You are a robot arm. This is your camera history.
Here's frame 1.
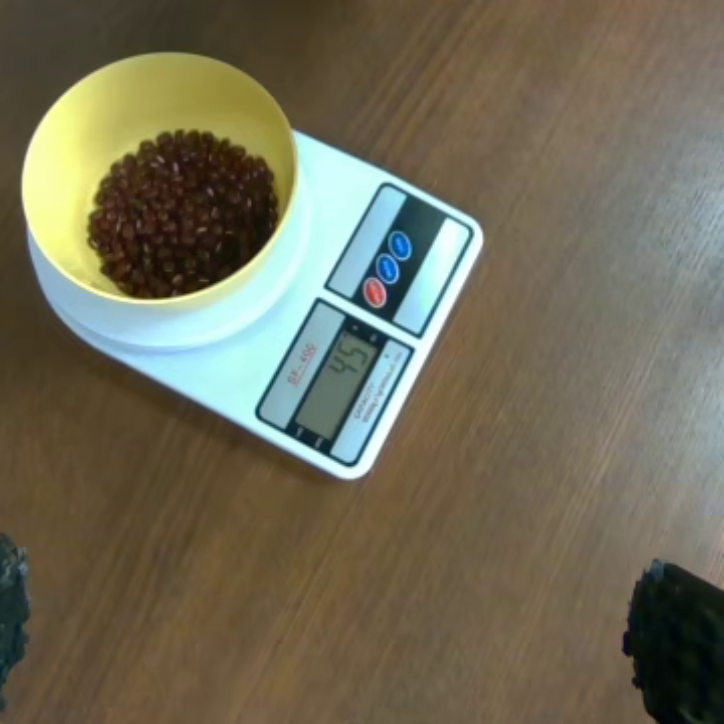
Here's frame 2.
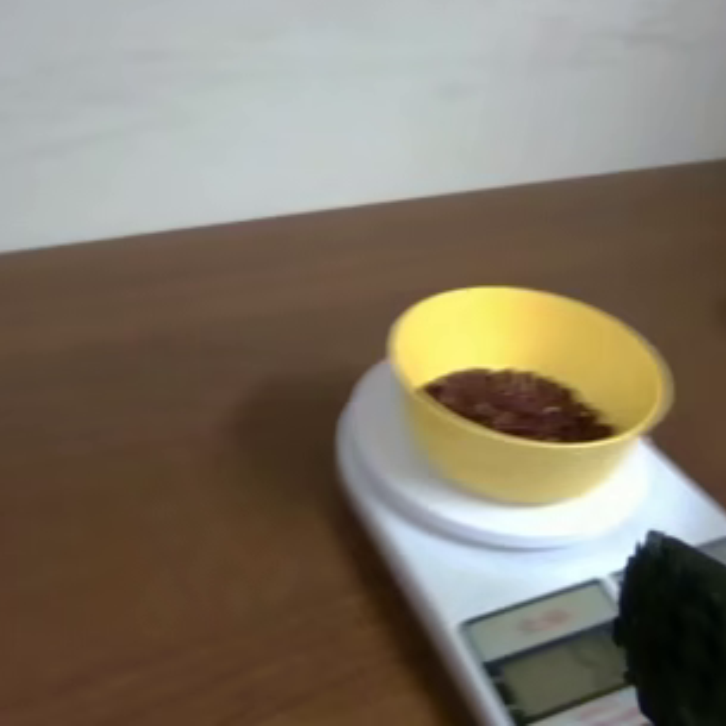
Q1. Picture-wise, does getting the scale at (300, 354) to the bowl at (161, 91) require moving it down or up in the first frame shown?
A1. up

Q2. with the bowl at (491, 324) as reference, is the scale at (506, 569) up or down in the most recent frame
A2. down

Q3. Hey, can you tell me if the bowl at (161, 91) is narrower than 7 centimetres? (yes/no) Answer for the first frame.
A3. no

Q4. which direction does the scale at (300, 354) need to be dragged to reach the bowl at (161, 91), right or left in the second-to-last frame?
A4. left

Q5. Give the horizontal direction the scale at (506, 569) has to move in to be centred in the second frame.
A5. left

